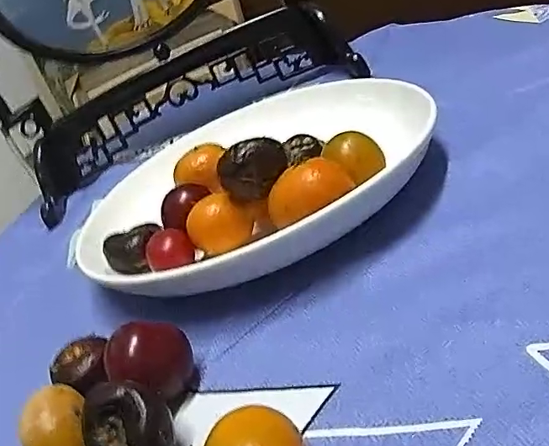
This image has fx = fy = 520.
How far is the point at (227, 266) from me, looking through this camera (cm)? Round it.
That's 24 centimetres.
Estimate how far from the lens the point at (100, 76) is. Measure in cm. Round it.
The camera is 155 centimetres from the point at (100, 76).
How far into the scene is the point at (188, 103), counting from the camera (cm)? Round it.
The depth is 61 centimetres.
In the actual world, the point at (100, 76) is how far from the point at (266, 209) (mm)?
Roughly 1450 millimetres in a straight line.
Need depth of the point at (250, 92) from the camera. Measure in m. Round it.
The point at (250, 92) sits about 0.61 metres away.
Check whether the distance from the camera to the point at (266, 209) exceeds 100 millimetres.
yes
